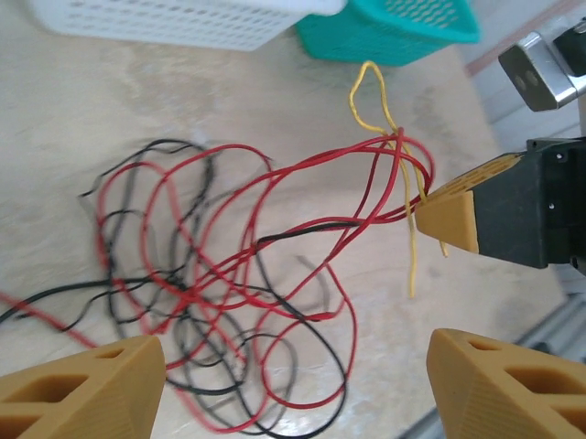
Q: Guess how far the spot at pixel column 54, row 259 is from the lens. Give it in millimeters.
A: Looks like 224 mm.
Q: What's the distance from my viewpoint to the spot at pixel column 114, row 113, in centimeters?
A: Close to 27.5 cm.
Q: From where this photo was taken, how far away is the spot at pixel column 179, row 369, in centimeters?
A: Roughly 24.3 cm from the viewpoint.
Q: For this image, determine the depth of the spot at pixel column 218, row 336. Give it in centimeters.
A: That's 26.4 cm.
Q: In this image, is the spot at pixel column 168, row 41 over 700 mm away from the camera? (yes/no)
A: no
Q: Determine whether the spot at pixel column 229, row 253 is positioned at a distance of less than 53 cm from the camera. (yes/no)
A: yes
